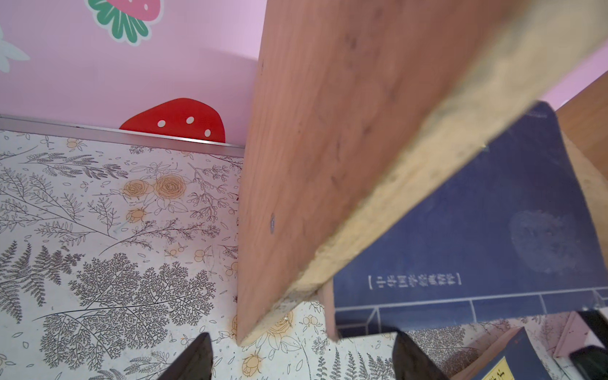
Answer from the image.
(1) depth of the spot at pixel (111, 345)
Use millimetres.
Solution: 234 mm.
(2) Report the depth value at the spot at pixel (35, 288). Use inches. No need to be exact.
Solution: 9 in.
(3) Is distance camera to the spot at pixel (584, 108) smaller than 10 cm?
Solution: No.
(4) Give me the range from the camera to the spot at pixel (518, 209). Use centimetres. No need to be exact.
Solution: 14 cm.
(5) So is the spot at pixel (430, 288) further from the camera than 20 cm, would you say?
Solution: No.
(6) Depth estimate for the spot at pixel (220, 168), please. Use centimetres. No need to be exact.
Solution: 39 cm.
